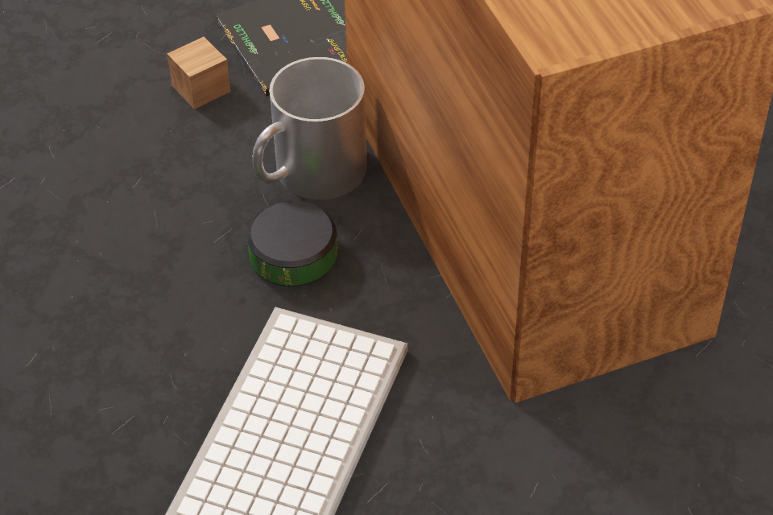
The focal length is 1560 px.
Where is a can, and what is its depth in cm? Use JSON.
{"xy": [292, 243], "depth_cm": 146.1}
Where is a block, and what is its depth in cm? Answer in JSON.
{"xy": [199, 72], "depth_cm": 160.7}
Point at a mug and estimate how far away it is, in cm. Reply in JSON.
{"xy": [316, 144], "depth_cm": 148.9}
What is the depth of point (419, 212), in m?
1.488
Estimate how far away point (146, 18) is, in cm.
173.4
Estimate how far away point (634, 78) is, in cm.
112.7
